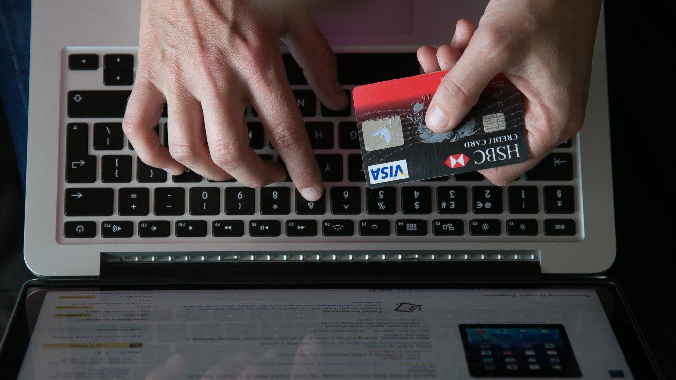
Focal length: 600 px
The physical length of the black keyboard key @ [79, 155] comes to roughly three centimetres.
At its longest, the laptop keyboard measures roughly twenty-nine centimetres.
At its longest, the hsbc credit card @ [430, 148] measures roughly eight centimetres.
